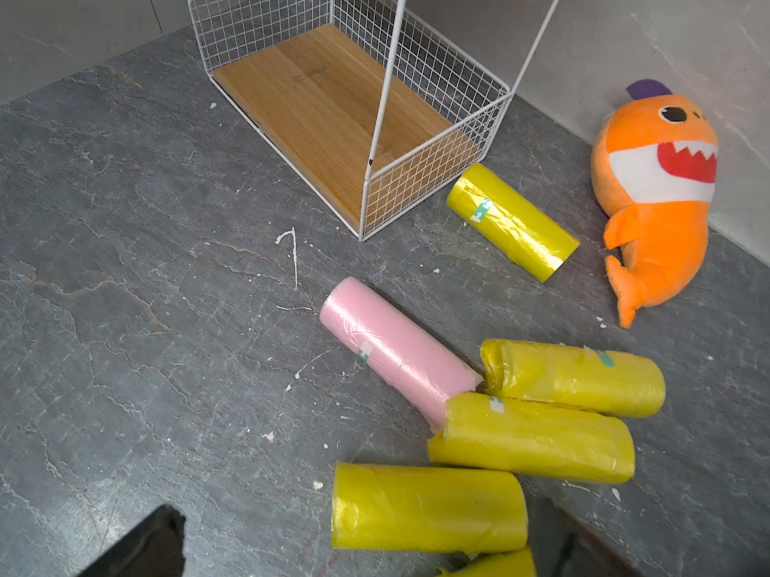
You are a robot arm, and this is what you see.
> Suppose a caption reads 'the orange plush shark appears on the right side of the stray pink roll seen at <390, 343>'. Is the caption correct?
Yes.
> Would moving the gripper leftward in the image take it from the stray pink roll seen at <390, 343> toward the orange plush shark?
No.
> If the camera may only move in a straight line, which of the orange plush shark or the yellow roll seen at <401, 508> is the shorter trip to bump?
The yellow roll.
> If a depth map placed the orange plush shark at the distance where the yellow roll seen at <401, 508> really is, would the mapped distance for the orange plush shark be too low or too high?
Too low.
